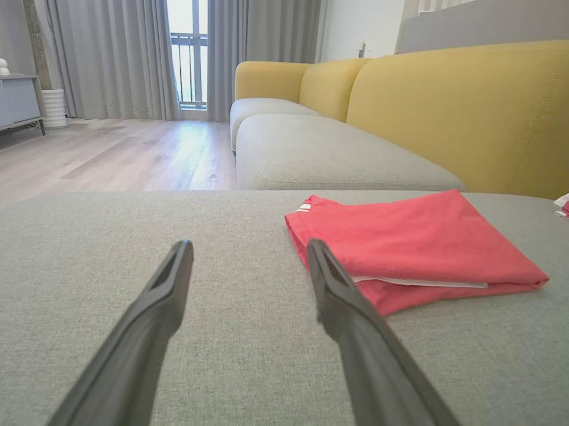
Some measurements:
The spot at pixel [257, 270] and the garment at [402, 242] sit about 5.4 inches from each other.
The spot at pixel [195, 145] and the spot at pixel [336, 114] sit about 45.4 inches from each other.
The spot at pixel [323, 409] and the spot at pixel [448, 333] sit about 4.8 inches from each other.
The spot at pixel [156, 320] and the spot at pixel [230, 357] sit about 5.6 inches from each other.
In camera coordinates, the garment at [402, 242] has a depth of 11.2 inches.
